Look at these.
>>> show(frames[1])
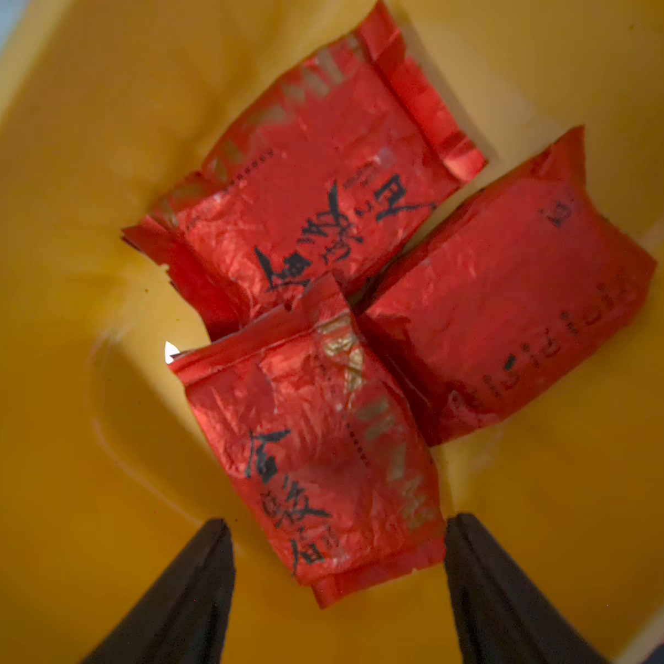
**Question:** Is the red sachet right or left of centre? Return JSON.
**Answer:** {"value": "right"}

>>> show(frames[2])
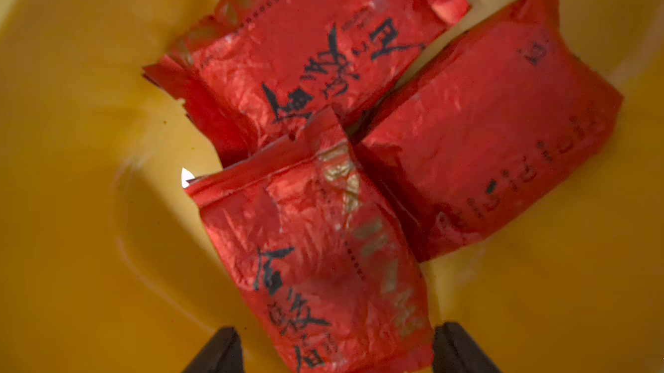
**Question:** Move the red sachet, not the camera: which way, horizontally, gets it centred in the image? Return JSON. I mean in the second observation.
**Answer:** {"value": "left"}

